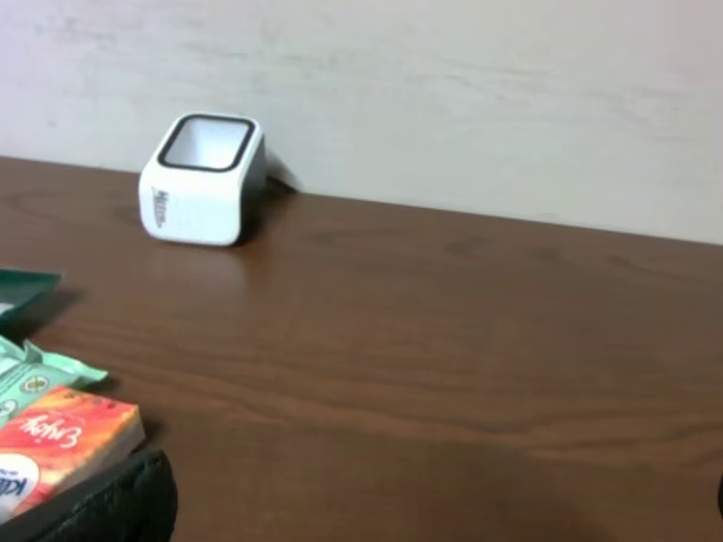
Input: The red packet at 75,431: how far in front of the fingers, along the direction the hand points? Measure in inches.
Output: Roughly 5.3 inches
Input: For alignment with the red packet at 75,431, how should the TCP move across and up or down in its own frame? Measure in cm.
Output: 17.7 centimeters left, then 9.6 centimeters down
